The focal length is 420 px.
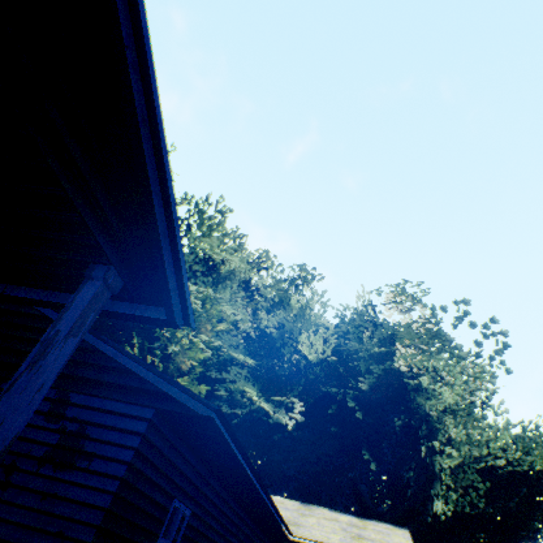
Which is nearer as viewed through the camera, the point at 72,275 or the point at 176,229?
the point at 176,229

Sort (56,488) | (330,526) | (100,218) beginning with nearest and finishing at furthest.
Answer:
1. (100,218)
2. (56,488)
3. (330,526)

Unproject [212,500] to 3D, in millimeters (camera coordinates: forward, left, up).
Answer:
(9633, 1423, -5570)

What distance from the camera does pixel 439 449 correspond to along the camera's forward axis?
17963mm

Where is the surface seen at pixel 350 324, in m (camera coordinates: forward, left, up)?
(24.79, -4.87, -3.30)

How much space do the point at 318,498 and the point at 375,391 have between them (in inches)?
329

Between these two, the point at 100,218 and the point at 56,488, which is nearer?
the point at 100,218

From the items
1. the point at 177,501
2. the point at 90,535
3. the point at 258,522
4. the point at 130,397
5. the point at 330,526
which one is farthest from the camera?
the point at 330,526

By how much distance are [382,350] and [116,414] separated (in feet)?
62.9

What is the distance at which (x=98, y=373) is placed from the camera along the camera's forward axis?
300 inches

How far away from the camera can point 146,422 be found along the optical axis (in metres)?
6.78

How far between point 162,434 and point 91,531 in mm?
1801

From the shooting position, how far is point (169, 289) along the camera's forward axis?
4.14m

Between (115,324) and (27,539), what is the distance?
61.3ft

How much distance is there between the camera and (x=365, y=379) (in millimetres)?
23107

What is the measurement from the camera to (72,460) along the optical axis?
6.52 meters

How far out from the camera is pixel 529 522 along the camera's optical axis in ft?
62.9

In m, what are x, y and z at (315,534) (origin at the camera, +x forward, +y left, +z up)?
(13.62, -1.56, -9.37)

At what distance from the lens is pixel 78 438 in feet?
22.2

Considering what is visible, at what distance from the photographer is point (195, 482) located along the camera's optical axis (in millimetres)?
8648

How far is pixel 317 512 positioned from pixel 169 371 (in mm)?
10919

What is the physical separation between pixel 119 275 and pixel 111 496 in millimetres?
3821

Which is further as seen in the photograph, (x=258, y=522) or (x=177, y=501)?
(x=258, y=522)
